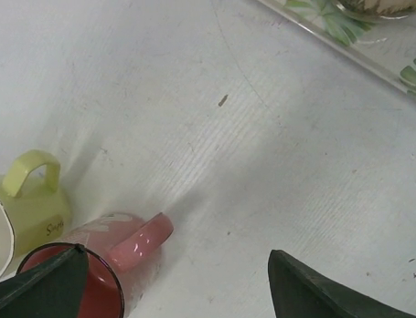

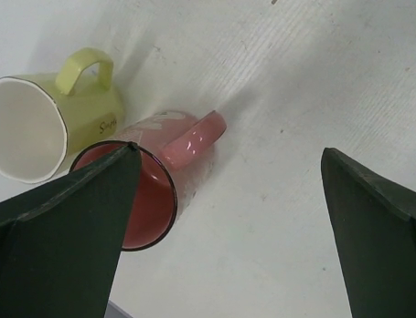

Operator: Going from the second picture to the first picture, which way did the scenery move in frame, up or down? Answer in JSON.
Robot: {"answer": "down"}
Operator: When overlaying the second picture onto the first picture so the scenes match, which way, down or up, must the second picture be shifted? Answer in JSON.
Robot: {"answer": "down"}
